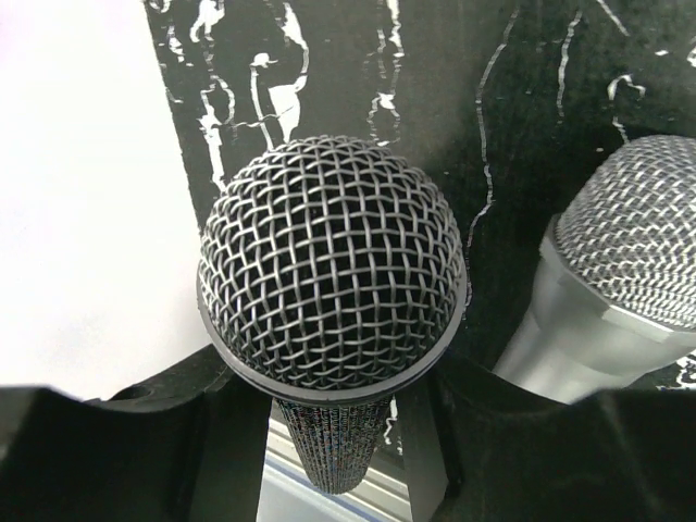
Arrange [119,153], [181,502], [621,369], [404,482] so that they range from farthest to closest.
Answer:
1. [404,482]
2. [119,153]
3. [621,369]
4. [181,502]

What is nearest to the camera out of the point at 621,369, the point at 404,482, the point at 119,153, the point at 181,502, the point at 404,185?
the point at 181,502

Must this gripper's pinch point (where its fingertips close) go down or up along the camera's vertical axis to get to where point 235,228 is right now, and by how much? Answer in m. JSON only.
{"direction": "up", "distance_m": 0.025}

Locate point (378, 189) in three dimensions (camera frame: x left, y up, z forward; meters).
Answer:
(-0.008, 0.015, 0.085)

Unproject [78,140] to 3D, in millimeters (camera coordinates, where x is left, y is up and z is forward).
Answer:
(143, 68, 231)

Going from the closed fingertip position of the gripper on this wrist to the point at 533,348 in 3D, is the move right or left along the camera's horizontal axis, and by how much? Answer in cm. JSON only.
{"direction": "right", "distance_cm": 6.1}

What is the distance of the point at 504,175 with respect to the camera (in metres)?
0.145

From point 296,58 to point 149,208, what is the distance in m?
0.150

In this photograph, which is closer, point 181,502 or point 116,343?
point 181,502

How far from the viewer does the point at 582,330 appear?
0.110 m

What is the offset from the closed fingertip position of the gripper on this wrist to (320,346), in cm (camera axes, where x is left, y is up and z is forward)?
(0.2, 0.2, -6.7)

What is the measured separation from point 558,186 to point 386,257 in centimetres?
8.6

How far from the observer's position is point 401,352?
0.284 feet

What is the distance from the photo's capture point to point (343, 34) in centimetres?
14.9

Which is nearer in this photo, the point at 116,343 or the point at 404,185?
the point at 404,185

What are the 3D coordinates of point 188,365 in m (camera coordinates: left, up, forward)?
(0.032, -0.022, 0.090)

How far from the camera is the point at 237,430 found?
0.092 metres

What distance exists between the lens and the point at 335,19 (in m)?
0.148

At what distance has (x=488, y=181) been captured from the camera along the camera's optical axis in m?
0.148

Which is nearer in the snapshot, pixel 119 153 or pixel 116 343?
pixel 119 153

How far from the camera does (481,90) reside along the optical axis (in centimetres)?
13.5

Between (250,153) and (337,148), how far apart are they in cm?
11.7

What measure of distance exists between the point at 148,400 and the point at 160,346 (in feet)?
0.905

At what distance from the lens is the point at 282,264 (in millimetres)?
81

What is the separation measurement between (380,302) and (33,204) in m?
0.220

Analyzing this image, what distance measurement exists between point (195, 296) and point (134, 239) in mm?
56

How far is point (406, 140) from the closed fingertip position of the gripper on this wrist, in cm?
6.9
